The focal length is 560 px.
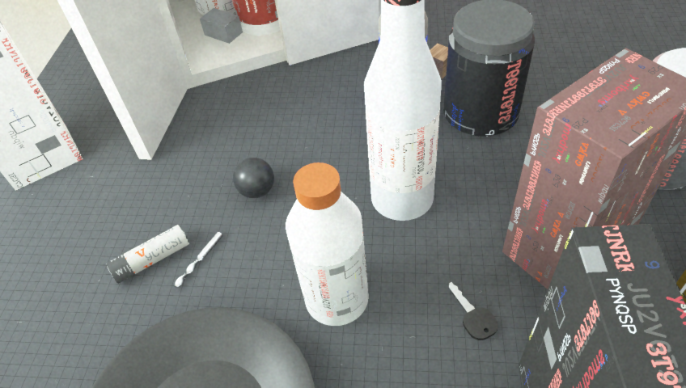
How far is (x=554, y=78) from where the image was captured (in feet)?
2.091

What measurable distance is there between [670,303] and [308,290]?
24.6 cm

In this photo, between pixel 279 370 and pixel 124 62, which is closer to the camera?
pixel 279 370

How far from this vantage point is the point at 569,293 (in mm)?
304

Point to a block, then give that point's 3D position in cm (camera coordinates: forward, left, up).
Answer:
(221, 25), at (68.5, 14.9, 20.6)

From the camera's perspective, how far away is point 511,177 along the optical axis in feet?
1.797

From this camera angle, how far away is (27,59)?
2.250 metres

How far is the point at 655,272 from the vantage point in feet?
0.897

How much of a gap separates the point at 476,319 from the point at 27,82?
18.06 inches

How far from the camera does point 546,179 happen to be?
39.5cm

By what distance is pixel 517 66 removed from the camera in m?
0.517

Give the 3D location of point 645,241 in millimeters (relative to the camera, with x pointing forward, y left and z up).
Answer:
(285, -153, -24)

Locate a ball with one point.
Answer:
(253, 178)

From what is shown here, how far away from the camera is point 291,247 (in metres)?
0.400

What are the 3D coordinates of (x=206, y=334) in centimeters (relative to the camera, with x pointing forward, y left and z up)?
(45.1, 10.9, -11.3)

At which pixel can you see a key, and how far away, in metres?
(476, 318), 0.451 metres

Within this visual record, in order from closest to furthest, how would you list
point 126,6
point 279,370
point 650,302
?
point 650,302
point 279,370
point 126,6

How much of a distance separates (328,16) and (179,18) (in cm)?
22.2

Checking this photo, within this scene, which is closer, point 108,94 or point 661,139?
point 661,139

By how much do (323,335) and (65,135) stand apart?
348mm
